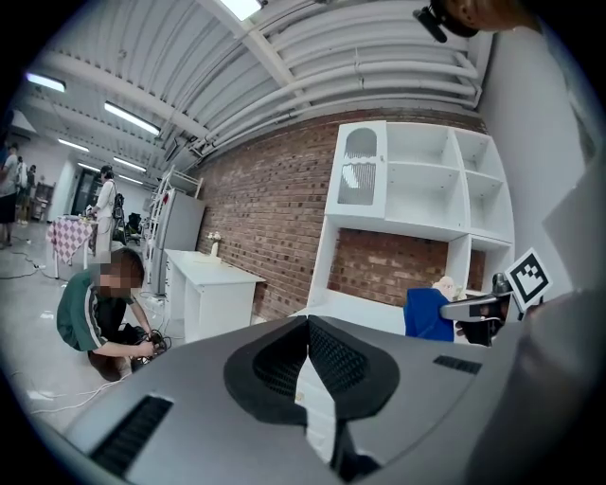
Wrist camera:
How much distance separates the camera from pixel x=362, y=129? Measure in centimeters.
70.5
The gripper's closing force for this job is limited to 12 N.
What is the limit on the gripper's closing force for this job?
The closing force is limited to 12 N.
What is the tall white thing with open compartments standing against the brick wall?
It is a white cabinet with shelves.
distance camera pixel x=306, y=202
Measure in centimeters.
117.9
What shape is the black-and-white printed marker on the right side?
The printed marker is square.
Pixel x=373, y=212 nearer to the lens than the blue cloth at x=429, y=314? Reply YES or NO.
NO
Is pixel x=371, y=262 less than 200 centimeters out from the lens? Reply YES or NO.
YES
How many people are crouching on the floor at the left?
One person is crouching on the floor.
